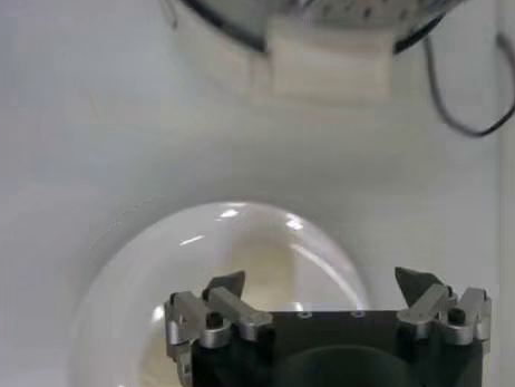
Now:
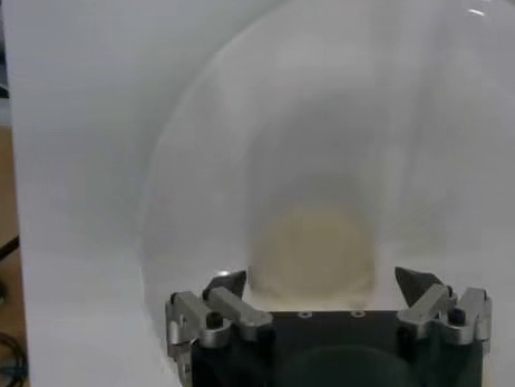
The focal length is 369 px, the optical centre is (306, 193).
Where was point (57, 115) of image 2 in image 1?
[17, 270]
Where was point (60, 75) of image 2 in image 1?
[22, 245]
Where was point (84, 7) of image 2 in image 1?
[41, 205]
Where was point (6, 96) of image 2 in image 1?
out of view
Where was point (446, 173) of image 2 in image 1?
[262, 297]
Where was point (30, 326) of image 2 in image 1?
out of view
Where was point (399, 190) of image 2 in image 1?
hidden
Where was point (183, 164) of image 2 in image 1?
[99, 300]
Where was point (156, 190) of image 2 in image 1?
[81, 317]
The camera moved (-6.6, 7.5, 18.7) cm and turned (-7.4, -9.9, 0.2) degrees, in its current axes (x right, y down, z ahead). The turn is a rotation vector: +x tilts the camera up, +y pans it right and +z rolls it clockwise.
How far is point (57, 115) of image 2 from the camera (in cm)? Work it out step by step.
Match in image 1: (17, 270)
Lens distortion: small
Corrected for the turn = (17, 270) rotated by (7.4, 9.9, -0.2) degrees = (112, 217)
Shift in y = 217 - 115 = 102 px
Pixels from centre = 217 - 193 = 24 px
Depth = (focal length × move down - pixels from centre × move ahead) / shift = (369 × 7.5 - 24 × 18.7) / 102 = (2767.5 - 448.8) / 102 = 2318.7 / 102 = 22.7 cm
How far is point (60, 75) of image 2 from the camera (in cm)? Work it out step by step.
Match in image 1: (22, 245)
Lens distortion: small
Corrected for the turn = (22, 245) rotated by (7.4, 9.9, -0.2) degrees = (114, 195)
Shift in y = 195 - 75 = 120 px
Pixels from centre = 195 - 193 = 2 px
Depth = (focal length × move down - pixels from centre × move ahead) / shift = (369 × 7.5 - 2 × 18.7) / 120 = (2767.5 - 37.4) / 120 = 2730.1 / 120 = 22.8 cm
